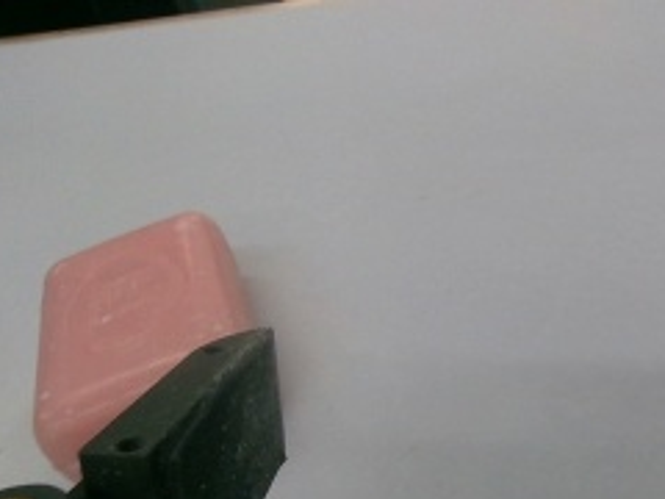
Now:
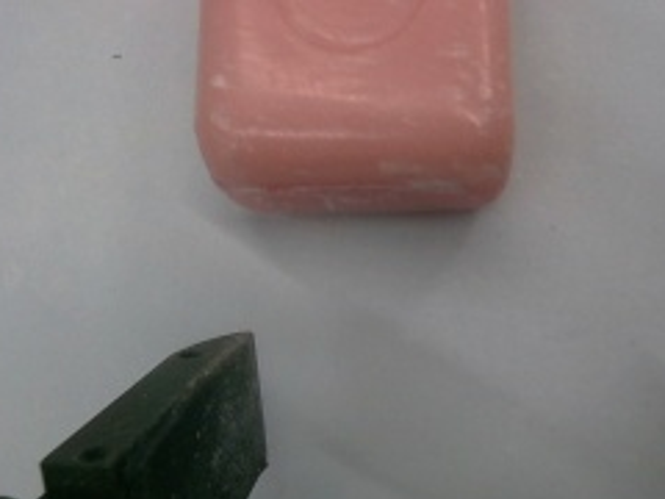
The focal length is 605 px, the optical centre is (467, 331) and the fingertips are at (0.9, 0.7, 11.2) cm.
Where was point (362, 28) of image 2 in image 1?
[134, 333]
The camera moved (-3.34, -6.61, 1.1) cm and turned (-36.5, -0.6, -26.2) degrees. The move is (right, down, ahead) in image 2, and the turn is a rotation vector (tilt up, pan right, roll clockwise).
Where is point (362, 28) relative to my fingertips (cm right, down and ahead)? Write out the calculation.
In image 1: (134, 333)
Lens distortion: small
Corrected for the turn = (134, 333) rotated by (36.5, 0.6, 26.2) degrees = (181, -323)
Parallax in y = -323 − 28 = -351 px
Pixels from centre = -323 − 331 = -654 px
Depth = (focal length × move down − pixels from centre × move ahead) / parallax = (605 × (-6.61) − (-654) × 1.1) / (-351) = (-3999.05 − (-719.4)) / (-351) = -3279.65 / (-351) = 9.3 cm
Right of the camera = (x − centre x) × depth / focal length = (362 − 467) × 9.3 / 605 = -1.6 cm
Down from the camera = (y − centre y) × depth / focal length = (28 − 331) × 9.3 / 605 = -4.7 cm
From the fingertips = (right, down, depth) − fingertips = (-1.6, -4.7, 9.3) − (0.9, 0.7, 11.2) = (-2.5, -5.4, -1.9) cm
Would the fingertips close on that exact spot? no
